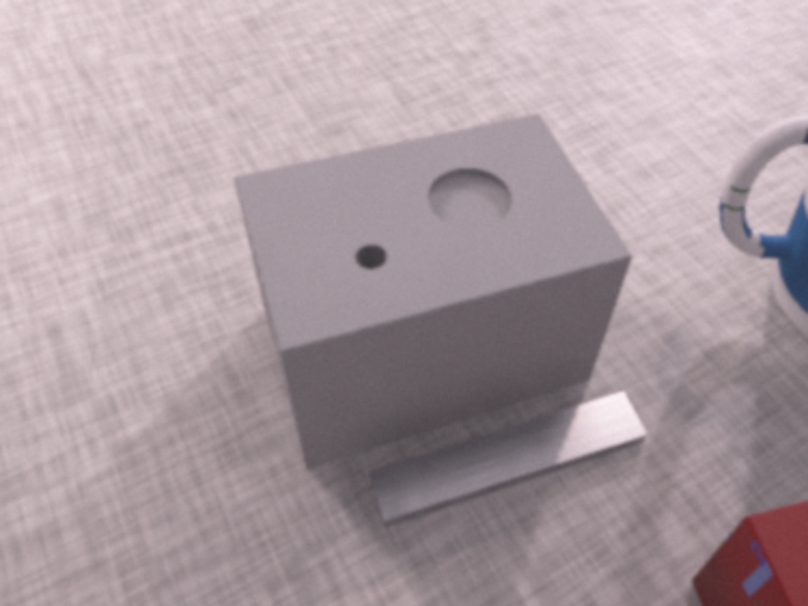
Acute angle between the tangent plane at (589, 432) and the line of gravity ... 90 deg
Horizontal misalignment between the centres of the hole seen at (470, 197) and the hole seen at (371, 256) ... 4.0 centimeters
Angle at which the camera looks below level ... 54 deg
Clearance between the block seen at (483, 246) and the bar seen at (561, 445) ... 1.0 centimeters
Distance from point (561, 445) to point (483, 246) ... 8.2 centimeters
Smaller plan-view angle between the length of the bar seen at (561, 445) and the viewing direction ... 73 deg
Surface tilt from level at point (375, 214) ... 0 deg
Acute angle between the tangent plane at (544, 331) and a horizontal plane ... 90 deg
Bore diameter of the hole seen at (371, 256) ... 1.0 centimeters
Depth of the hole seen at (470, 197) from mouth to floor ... 0.3 centimeters
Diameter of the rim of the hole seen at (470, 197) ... 2.8 centimeters
